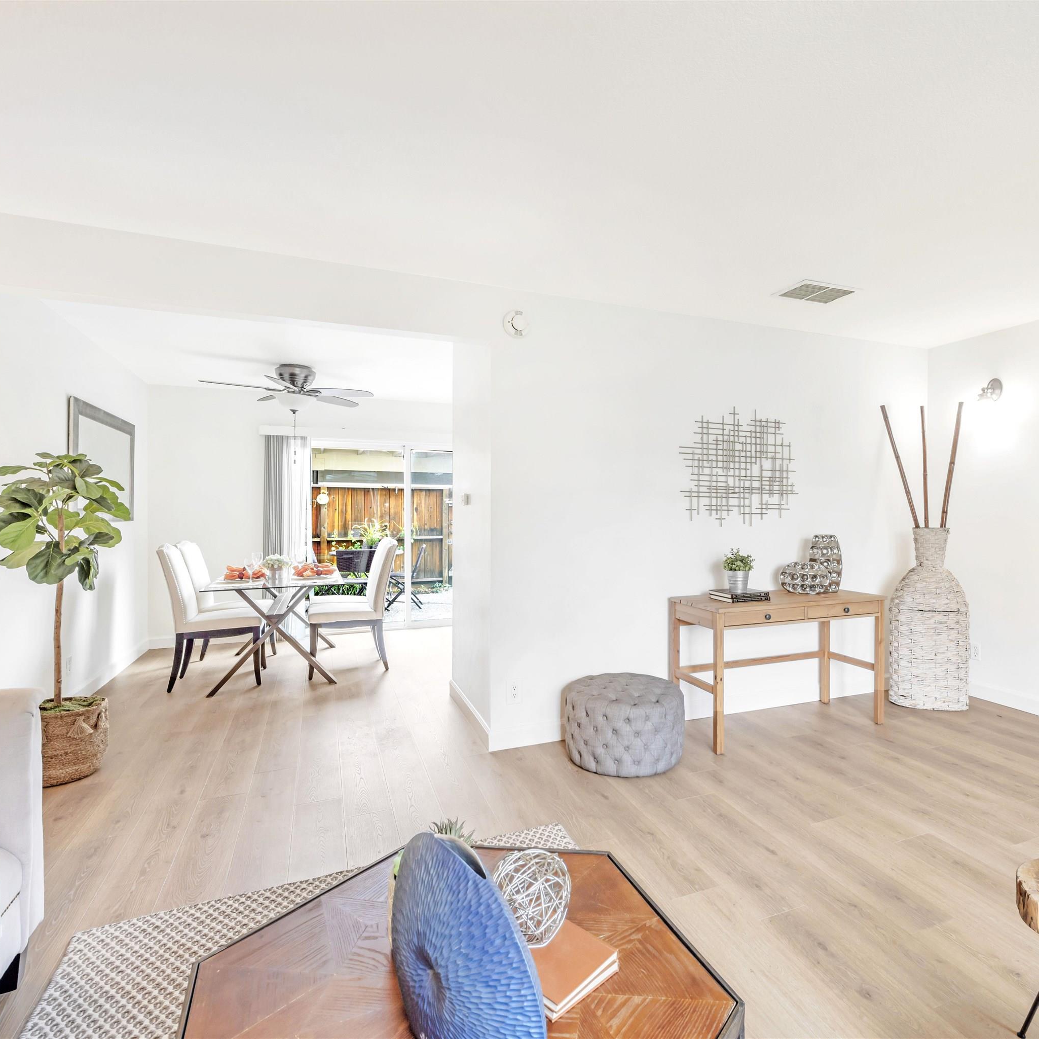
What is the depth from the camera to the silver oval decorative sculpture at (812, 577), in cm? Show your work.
Edge pixels: (779, 580), (836, 581)
Actual size across the view ≈ 34.8 cm
Apparent size = sqrt((836 - 779)^2 + (581 - 580)^2) = 57 px
Focal length ≈ 650 px
Depth = focal length * actual size / apparent size = 650 * 34.8 / 57 = 396.8 cm
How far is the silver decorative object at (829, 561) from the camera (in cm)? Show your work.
Edge pixels: (826, 534), (826, 591)
Actual size across the view ≈ 35.7 cm
Apparent size = 591 - 534 = 57 px
Depth = focal length * actual size / apparent size = 650 * 35.7 / 57 = 407.1 cm
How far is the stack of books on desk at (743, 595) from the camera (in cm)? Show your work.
Edge pixels: (709, 596), (770, 597)
Actual size across the view ≈ 34.6 cm
Apparent size = sqrt((770 - 709)^2 + (597 - 596)^2) = 61 px
Depth = focal length * actual size / apparent size = 650 * 34.6 / 61 = 368.7 cm
